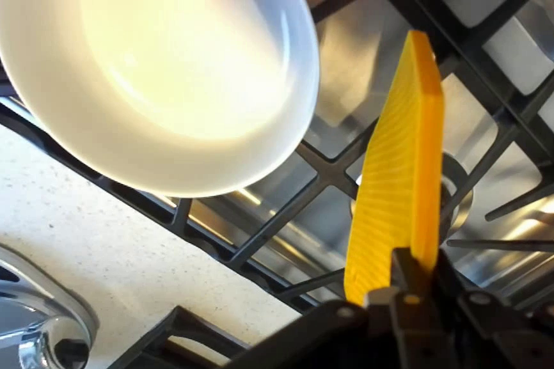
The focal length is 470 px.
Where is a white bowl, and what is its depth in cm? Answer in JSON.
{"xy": [166, 85], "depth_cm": 33.3}
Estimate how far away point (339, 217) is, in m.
0.465
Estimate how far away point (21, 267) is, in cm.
48.1
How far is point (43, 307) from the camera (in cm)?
49.0
